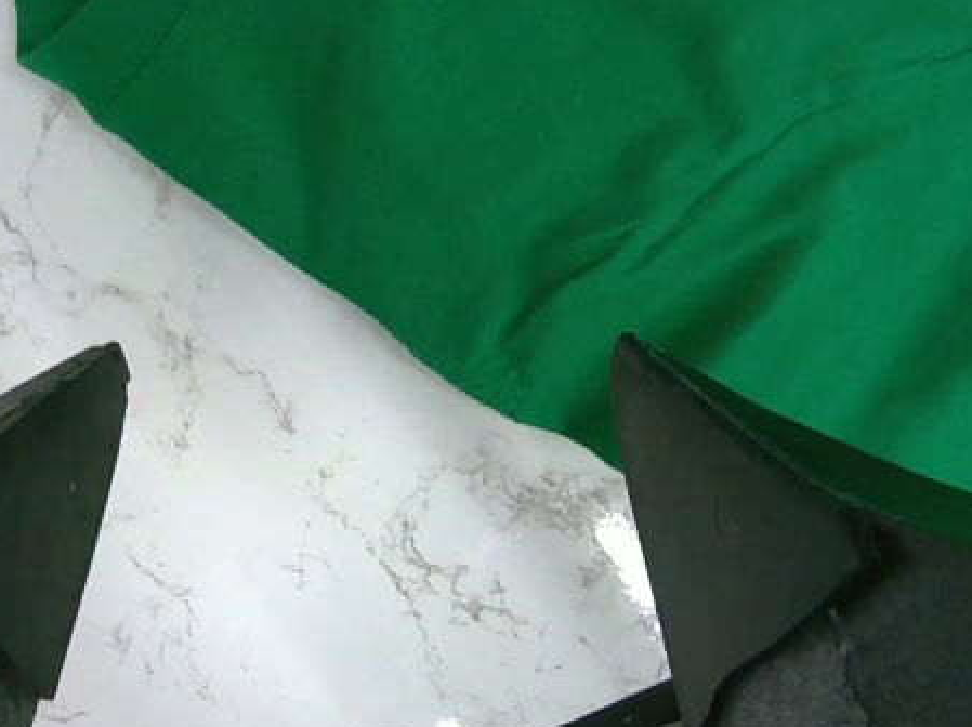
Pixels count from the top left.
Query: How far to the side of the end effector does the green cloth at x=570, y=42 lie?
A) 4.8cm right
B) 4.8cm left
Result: A
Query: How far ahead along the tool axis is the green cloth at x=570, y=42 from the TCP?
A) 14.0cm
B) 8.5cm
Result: B
